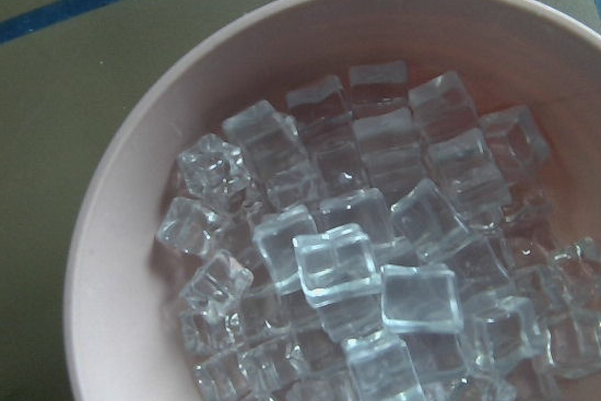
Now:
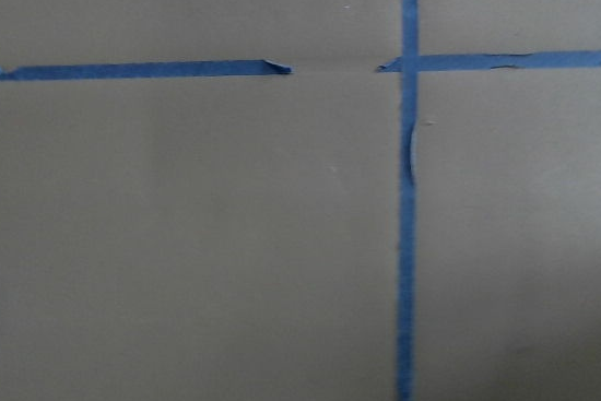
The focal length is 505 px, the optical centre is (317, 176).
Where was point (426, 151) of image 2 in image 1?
out of view
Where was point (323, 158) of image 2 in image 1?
out of view
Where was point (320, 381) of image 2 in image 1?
out of view
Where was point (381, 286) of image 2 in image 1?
out of view
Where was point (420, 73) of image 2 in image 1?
out of view
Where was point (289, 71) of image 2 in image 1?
out of view
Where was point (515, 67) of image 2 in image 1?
out of view
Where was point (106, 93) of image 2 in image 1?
out of view
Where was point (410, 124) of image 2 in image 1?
out of view
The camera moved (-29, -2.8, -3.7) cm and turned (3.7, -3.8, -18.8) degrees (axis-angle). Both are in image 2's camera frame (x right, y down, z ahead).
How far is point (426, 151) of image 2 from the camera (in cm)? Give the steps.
Same point in image 1: out of view, so can't triangulate
Depth by eye ≈ 30.6 cm
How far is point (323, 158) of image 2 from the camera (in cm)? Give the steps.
Same point in image 1: out of view, so can't triangulate
Depth by eye ≈ 31.2 cm
